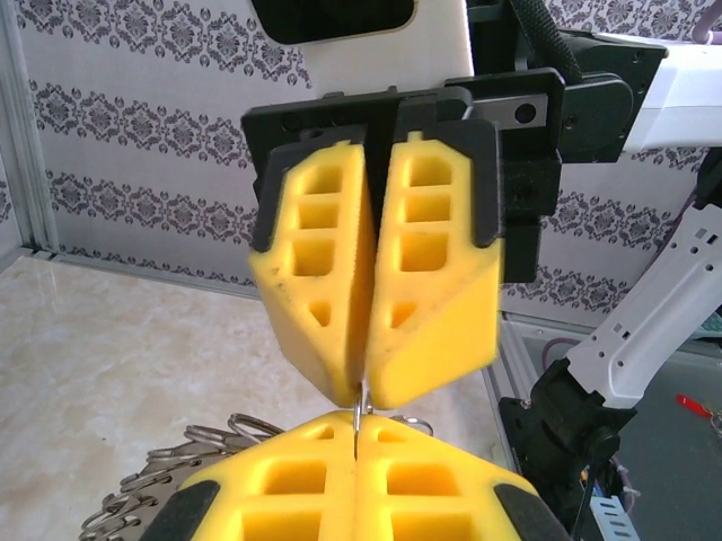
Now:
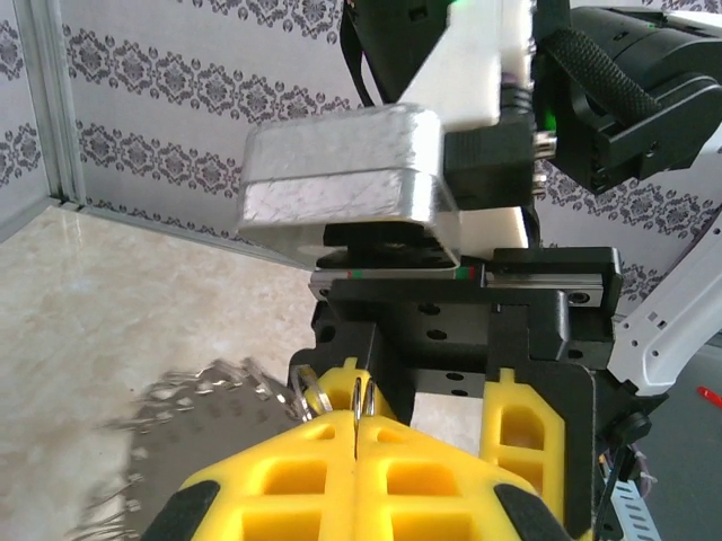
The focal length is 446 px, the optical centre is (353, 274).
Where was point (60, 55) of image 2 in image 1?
[27, 109]
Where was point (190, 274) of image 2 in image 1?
[164, 316]
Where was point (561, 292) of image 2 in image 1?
moved
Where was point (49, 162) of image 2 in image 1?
[20, 213]
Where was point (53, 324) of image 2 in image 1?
[23, 376]
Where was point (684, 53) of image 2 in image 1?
moved
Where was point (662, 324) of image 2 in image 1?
[627, 334]
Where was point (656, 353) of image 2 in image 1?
[621, 363]
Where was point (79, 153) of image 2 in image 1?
[50, 202]
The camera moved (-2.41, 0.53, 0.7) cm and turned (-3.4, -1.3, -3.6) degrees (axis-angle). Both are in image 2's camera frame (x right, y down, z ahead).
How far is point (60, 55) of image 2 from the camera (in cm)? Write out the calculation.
In image 1: (27, 109)
Lens distortion: small
Without the rotation = (27, 109) rotated by (3.4, 1.3, 3.6) degrees = (46, 61)
Shift in x = 46 - 60 = -14 px
Pixels from centre = 46 - 353 = -307 px
Depth = (focal length × move right - pixels from centre × move ahead) / shift = (446 × (-2.41) - (-307) × 0.7) / (-14) = (-1074.86 - (-214.9)) / (-14) = -859.96 / (-14) = 61.4 cm
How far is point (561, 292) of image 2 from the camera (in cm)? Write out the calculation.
In image 1: it moved, so can't triangulate
Depth by eye ≈ 12.1 cm
